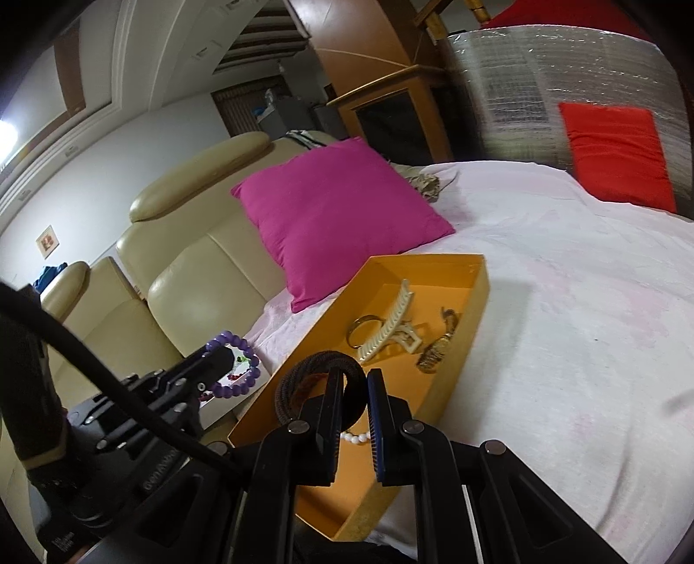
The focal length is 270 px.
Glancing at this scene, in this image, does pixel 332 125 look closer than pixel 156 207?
No

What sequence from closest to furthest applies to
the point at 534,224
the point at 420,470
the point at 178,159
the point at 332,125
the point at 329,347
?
the point at 420,470
the point at 329,347
the point at 534,224
the point at 178,159
the point at 332,125

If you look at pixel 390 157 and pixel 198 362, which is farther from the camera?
pixel 390 157

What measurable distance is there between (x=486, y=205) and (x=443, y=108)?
0.52m

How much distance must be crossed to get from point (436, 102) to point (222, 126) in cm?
397.2

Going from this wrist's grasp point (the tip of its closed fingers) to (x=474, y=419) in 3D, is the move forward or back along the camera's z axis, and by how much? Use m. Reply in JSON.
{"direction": "forward", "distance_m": 0.098}

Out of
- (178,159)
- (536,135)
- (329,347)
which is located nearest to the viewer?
(329,347)

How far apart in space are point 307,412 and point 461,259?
31.8 cm

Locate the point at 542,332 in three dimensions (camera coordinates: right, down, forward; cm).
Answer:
(23.2, 3.3, 26.3)

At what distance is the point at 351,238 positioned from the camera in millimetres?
500

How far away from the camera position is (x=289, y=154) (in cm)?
79.5

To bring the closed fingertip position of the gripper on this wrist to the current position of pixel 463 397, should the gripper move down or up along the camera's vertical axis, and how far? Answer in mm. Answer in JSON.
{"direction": "down", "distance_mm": 60}

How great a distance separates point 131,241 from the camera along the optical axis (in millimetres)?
536

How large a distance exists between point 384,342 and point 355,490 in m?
0.18

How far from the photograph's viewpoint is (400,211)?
0.53m

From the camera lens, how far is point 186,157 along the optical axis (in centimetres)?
291.4

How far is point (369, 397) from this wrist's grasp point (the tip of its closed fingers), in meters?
0.02

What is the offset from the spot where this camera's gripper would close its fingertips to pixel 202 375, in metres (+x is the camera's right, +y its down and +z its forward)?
(-0.094, 0.007, 0.016)

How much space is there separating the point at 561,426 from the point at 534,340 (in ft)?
0.38

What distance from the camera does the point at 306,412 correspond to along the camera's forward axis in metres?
0.09

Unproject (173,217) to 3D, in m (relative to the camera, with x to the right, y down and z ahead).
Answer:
(-0.487, -0.242, 0.585)

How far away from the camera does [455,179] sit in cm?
61.0

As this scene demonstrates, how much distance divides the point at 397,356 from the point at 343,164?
1.446ft

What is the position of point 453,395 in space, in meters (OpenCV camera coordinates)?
(0.110, 0.096, 0.259)

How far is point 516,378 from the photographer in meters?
0.24

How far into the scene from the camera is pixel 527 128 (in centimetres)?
67.3

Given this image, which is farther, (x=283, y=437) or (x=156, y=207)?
(x=156, y=207)
